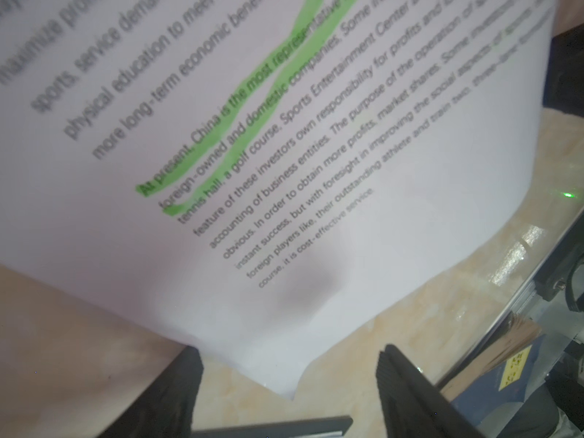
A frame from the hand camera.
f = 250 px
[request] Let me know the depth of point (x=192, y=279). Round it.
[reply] 0.08 metres
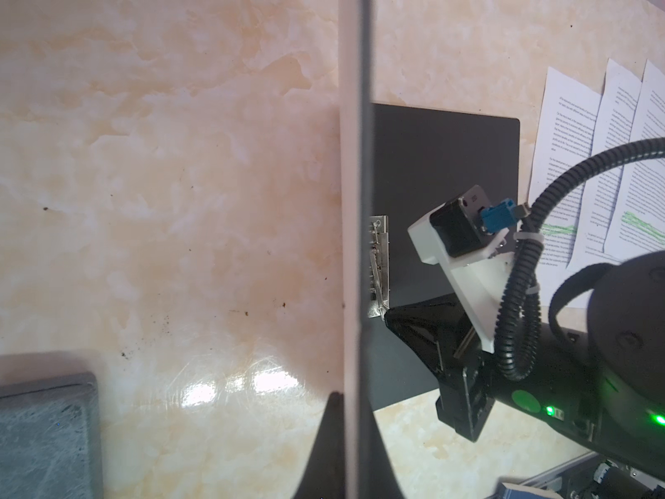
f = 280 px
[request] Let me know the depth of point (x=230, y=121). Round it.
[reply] 0.24 metres
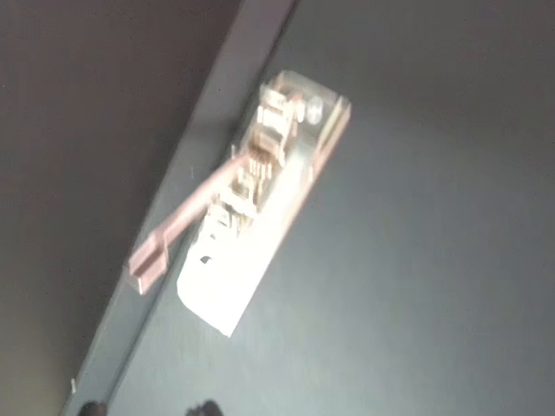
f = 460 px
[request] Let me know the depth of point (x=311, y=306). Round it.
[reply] 0.19 metres
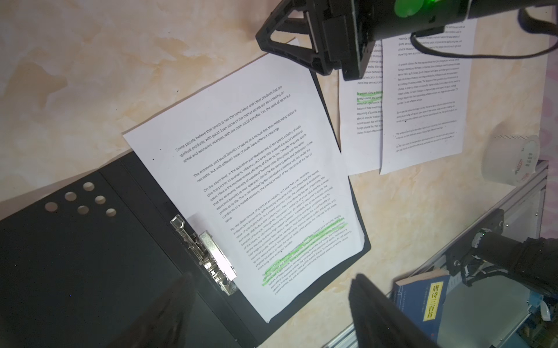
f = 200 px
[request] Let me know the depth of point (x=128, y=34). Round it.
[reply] 0.18 metres
